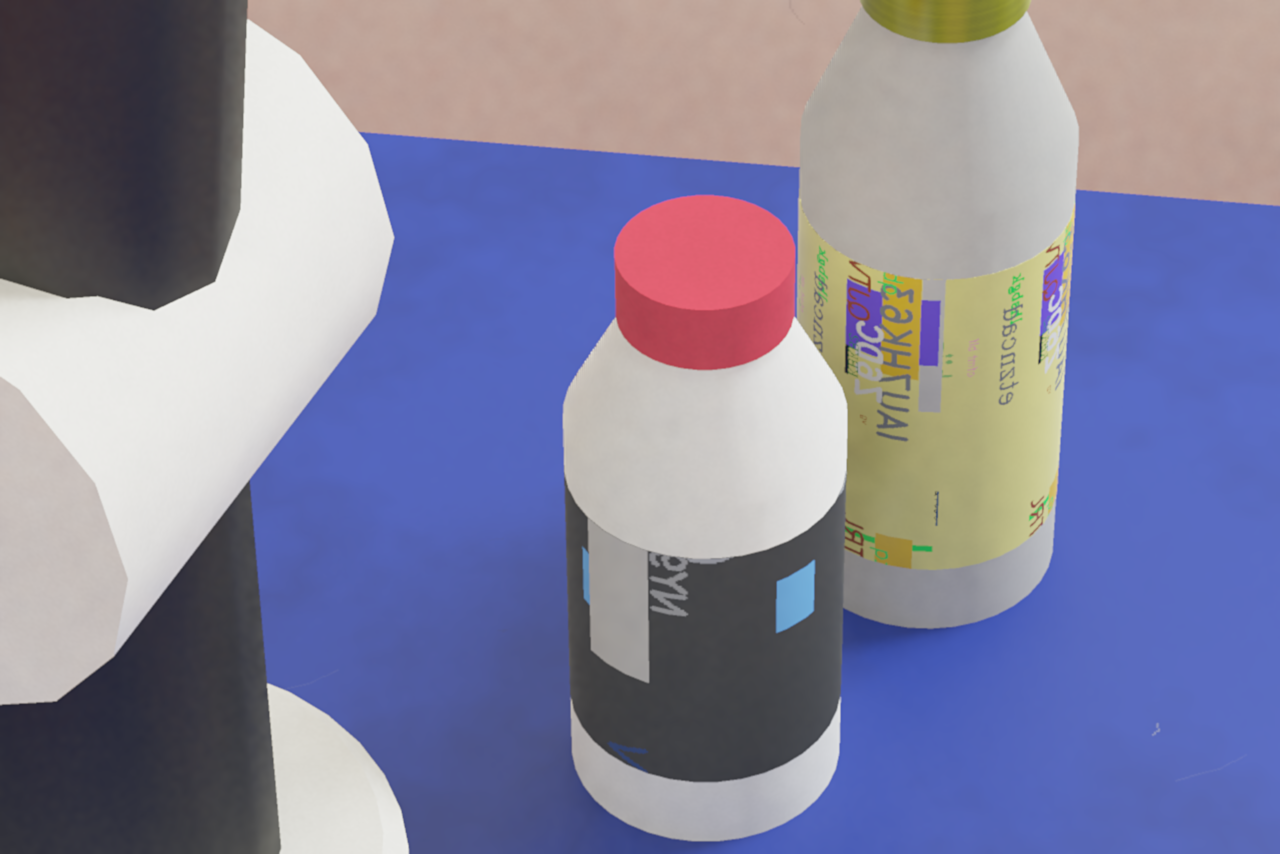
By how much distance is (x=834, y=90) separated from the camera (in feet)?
2.736

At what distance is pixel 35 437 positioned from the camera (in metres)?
0.675

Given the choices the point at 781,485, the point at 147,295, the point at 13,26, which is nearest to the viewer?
the point at 13,26

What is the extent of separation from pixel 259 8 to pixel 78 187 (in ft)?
1.862

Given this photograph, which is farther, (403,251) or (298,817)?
(403,251)

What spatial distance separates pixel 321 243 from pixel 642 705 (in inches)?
5.57

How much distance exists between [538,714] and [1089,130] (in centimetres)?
39.0

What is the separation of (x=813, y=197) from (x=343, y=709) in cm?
13.0

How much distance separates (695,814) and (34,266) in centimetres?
21.5

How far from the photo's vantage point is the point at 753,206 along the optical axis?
0.802 m

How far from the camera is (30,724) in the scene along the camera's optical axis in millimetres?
741

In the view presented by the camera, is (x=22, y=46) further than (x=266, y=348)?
No

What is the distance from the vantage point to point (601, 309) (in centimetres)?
96.2

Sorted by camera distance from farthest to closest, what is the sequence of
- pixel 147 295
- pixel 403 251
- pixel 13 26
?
pixel 403 251 → pixel 147 295 → pixel 13 26

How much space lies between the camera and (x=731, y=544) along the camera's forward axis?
80.5 centimetres

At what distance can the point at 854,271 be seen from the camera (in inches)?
33.14

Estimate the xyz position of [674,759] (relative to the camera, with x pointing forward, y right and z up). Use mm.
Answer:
(839, 6, -58)

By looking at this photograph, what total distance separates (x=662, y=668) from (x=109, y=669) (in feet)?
0.408

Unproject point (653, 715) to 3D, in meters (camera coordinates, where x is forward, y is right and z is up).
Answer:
(0.833, 0.002, -0.050)

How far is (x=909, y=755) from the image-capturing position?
34.14 inches

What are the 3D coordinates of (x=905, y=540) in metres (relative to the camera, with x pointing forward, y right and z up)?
(0.878, 0.049, -0.021)

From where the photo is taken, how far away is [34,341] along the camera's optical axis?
67.6 centimetres
